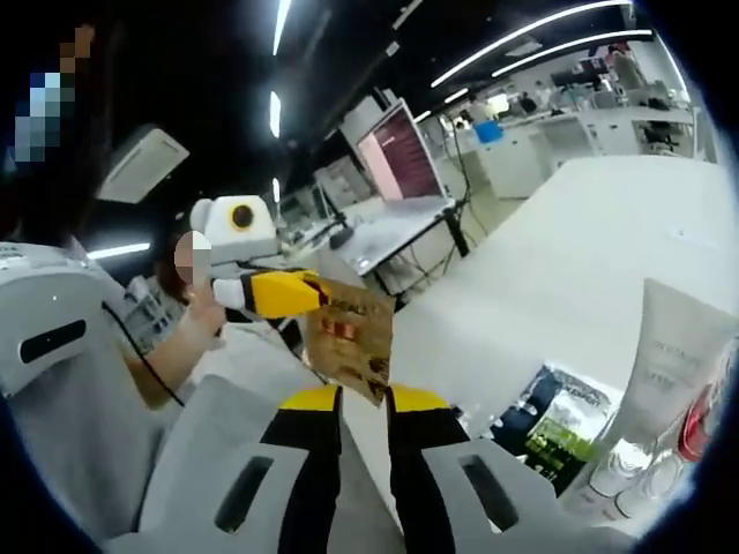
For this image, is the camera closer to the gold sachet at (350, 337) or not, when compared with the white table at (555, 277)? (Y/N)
Y

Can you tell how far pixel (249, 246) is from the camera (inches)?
8.5 inches

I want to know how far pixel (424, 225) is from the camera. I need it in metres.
0.470 metres

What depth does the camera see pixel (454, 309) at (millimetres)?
406 millimetres

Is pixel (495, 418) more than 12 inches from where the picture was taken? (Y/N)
N

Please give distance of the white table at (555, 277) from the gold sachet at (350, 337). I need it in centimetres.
36.6 centimetres

